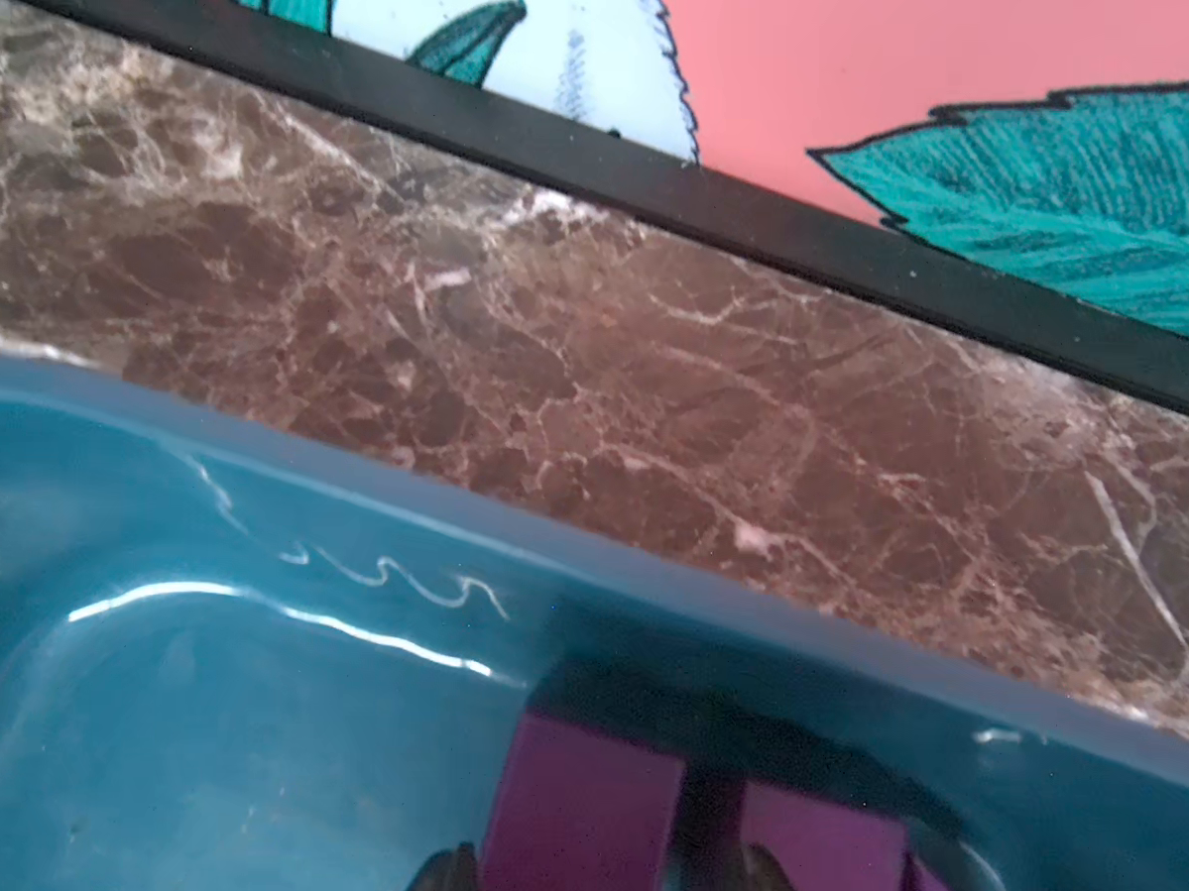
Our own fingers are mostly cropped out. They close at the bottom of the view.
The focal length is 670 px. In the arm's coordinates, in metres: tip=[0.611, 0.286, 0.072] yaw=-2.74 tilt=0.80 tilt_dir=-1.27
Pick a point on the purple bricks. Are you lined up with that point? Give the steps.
Purple bricks: at (578, 792)
Where the gripper would land if lowered vertically: (585, 877)
Gap right in the image ≈ -0.002 m
Gap up in the image ≈ 0.012 m
Image right, in the arm's axes = (cos(yaw), sin(yaw)) = (cos(-2.74), sin(-2.74)) = (-0.920, -0.391)
Image up, in the arm's axes = (-sin(yaw), cos(yaw)) = (0.391, -0.920)
Move = gap right × image right + gap up × image up = -0.002 × (-0.920, -0.391) + 0.012 × (0.391, -0.920) = (0.007, -0.010) m
New position = tip + move = (0.611, 0.286) + (0.007, -0.010) = (0.618, 0.276) m
Length of the move = √(0.007² + (-0.010)²) = 0.012 m
Lined up (within 0.02 m)? 0.012 < 0.02, so yes
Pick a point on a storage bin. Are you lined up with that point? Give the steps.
Storage bin: at (58, 720)
Where the gripper would land if lowered vertically: (585, 877)
Gap right in the image ≈ -0.100 m
Gap up in the image ≈ 0.022 m
Image right, in the arm's axes = (cos(yaw), sin(yaw)) = (cos(-2.74), sin(-2.74)) = (-0.920, -0.391)
Image up, in the arm's axes = (-sin(yaw), cos(yaw)) = (0.391, -0.920)
Move = gap right × image right + gap up × image up = -0.100 × (-0.920, -0.391) + 0.022 × (0.391, -0.920) = (0.101, 0.019) m
New position = tip + move = (0.611, 0.286) + (0.101, 0.019) = (0.712, 0.305) m
Length of the move = √(0.101² + 0.019²) = 0.103 m
Lined up (within 0.02 m)? 0.103 ≥ 0.02, so no
